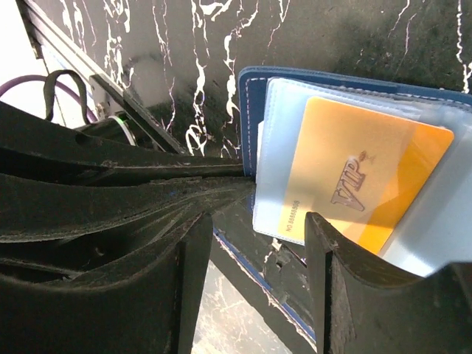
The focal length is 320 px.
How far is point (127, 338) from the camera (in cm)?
6.1
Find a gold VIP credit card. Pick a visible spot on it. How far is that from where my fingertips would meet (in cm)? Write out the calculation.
Where the fingertips would meet: at (255, 218), depth ≈ 14.9 cm
Gold VIP credit card: at (369, 154), depth ≈ 12.6 cm
Forward = object depth − fingertip depth = 12.6 − 14.9 = -2.3 cm
Right of the fingertips ≈ 4.6 cm
Down from the fingertips ≈ -2.8 cm
Distance = √(forward² + right² + down²) = √((-2.3)² + 4.6² + (-2.8)²) = 5.9 cm
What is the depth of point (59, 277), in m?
0.118
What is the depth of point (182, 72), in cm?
24.1
